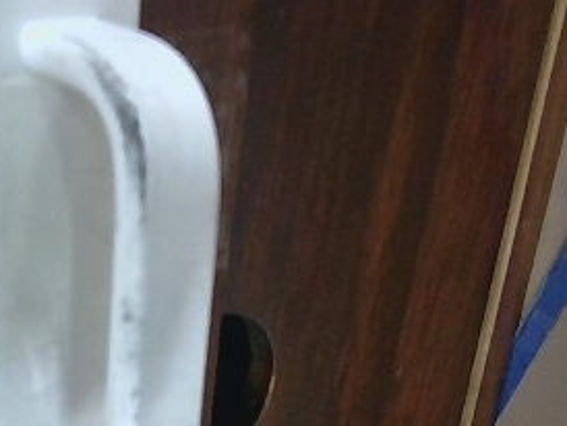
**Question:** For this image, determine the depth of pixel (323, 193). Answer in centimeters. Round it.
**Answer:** 20 cm

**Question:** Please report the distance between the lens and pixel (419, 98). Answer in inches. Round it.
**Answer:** 9 in

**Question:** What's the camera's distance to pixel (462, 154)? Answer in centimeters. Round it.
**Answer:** 23 cm

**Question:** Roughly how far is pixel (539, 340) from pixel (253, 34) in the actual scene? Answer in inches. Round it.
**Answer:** 6 in

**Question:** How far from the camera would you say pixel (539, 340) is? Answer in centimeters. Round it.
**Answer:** 27 cm

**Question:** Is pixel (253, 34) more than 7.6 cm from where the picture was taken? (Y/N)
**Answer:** Y

